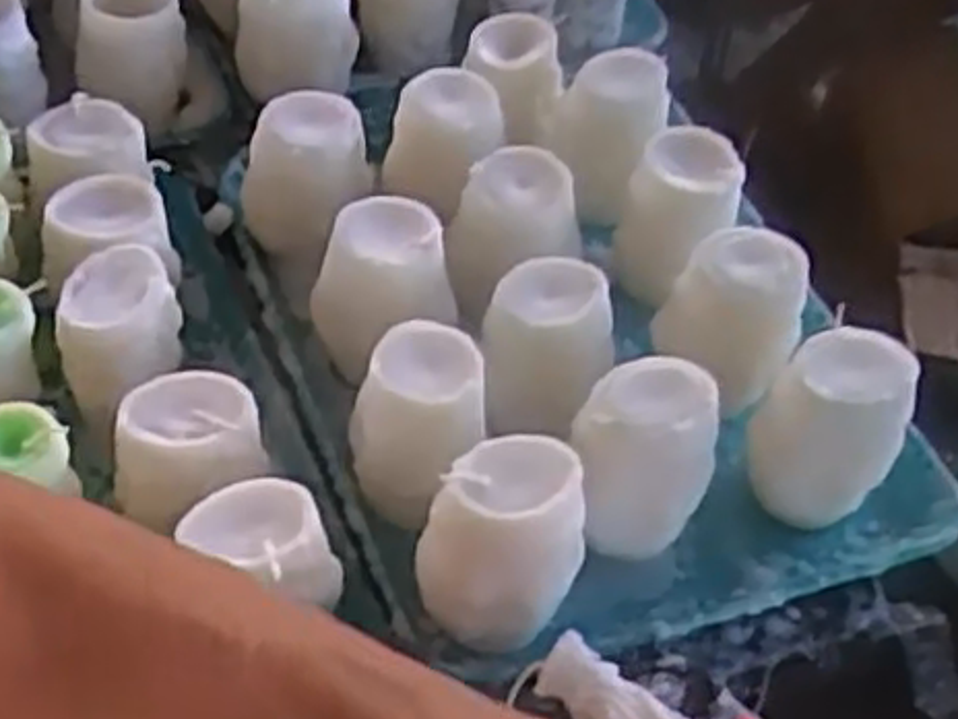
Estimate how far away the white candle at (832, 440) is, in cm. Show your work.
Edge pixels: (886, 334), (775, 518)
Actual size ≈ 12.3 cm
Apparent size = √((886 - 775)² + (518 - 334)²) = 215 px
Focal length ≈ 1310 px
Depth = focal length · actual size / apparent size = 1310 · 12.3 / 215 = 74.9 cm
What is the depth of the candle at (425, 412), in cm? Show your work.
Edge pixels: (455, 328), (383, 517)
Actual size ≈ 11.3 cm
Apparent size = √((455 - 383)² + (517 - 328)²) = 202 px
Depth = focal length · actual size / apparent size = 1310 · 11.3 / 202 = 73.3 cm
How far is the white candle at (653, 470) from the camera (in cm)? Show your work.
Edge pixels: (644, 357), (644, 560)
Actual size ≈ 11.2 cm
Apparent size = 560 - 357 = 203 px
Depth = focal length · actual size / apparent size = 1310 · 11.2 / 203 = 72.3 cm
